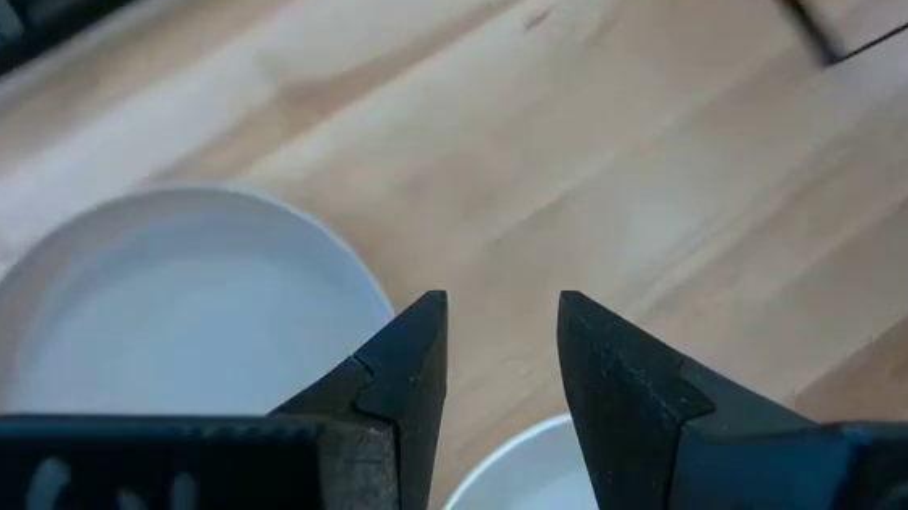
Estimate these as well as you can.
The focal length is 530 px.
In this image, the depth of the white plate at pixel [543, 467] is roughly 9 inches.
